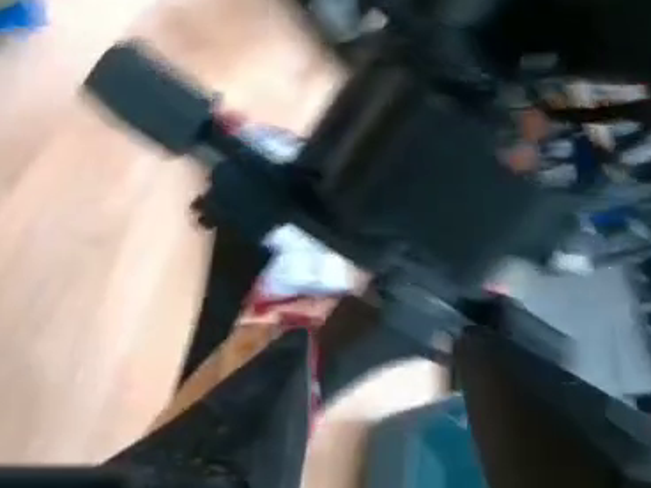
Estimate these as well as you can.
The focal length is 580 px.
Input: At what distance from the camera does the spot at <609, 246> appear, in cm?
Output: 381.3
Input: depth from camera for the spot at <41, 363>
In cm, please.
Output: 26.8
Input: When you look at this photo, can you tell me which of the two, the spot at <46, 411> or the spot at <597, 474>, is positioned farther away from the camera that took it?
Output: spot at <46, 411>
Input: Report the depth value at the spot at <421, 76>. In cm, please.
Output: 17.0
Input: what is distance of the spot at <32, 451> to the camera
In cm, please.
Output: 25.4
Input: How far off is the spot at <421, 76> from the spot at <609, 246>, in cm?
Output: 409.7
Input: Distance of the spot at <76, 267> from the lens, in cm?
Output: 29.6
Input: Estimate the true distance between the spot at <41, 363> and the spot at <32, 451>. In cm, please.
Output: 3.9
